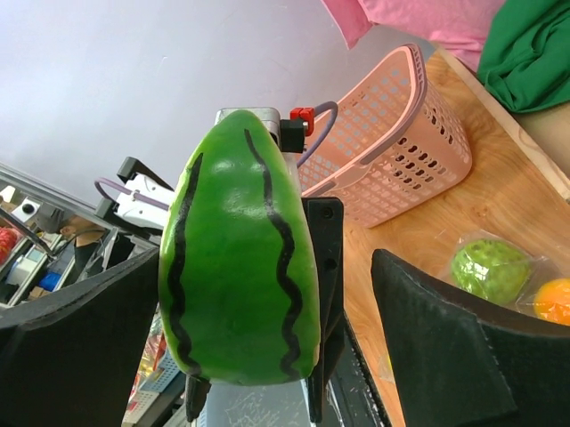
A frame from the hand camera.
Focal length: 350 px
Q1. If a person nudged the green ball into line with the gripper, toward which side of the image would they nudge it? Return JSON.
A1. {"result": "left"}

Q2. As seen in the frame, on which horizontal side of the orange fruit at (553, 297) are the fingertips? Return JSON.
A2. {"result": "left"}

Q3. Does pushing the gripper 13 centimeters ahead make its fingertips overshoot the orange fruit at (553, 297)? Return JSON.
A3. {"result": true}

